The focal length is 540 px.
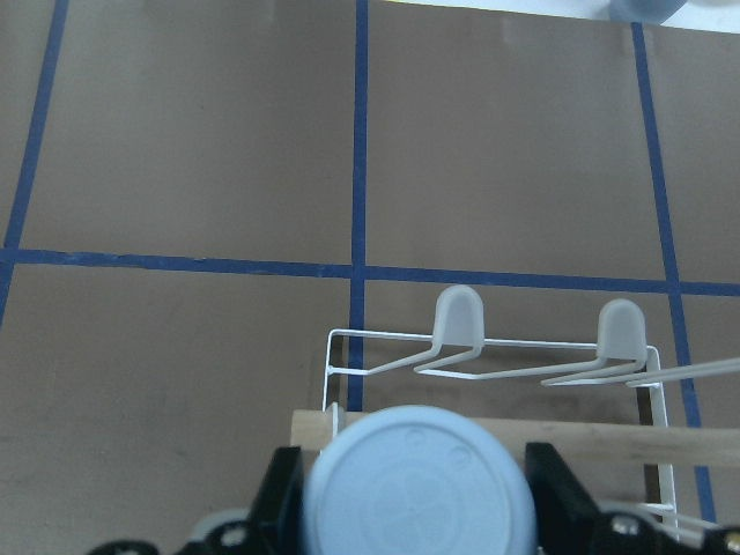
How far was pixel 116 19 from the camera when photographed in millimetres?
422

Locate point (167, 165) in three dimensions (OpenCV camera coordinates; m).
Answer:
(-0.149, -0.081, 0.391)

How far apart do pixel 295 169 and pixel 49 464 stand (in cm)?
25.1

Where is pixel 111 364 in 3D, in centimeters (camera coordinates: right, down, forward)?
(-17.0, 5.7, 35.0)

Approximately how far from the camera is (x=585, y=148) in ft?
1.391

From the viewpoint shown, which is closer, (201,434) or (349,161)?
(201,434)

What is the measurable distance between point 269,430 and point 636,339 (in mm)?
228

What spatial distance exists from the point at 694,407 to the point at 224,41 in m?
0.441

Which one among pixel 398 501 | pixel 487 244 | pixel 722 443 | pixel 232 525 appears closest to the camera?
pixel 232 525

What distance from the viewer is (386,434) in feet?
0.477

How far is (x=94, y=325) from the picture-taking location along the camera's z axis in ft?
1.167

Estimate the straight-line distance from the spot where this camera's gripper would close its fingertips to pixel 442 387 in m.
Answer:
0.206

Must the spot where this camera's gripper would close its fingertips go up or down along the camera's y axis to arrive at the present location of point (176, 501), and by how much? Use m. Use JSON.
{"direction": "down", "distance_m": 0.080}

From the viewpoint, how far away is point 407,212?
397 mm

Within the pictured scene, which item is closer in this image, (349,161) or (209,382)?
(209,382)

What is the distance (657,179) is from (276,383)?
0.329 metres

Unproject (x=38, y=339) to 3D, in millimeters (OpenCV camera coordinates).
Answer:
(-218, 40, 350)

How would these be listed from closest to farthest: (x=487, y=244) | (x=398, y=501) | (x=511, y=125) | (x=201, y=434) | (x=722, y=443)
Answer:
(x=398, y=501) < (x=722, y=443) < (x=201, y=434) < (x=487, y=244) < (x=511, y=125)

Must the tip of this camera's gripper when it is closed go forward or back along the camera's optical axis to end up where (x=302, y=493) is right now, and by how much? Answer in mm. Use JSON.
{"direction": "back", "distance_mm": 19}

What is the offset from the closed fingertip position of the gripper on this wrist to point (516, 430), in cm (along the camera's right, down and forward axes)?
(3.9, -0.4, 2.9)

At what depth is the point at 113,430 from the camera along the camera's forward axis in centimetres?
33.9

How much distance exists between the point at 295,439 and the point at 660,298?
320mm

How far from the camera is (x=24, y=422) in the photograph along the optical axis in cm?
33.5

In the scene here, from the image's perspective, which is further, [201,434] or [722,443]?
[201,434]

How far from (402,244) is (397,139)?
0.086 metres

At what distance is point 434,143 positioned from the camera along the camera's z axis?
41.4 cm

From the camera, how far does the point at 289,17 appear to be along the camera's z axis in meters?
0.435
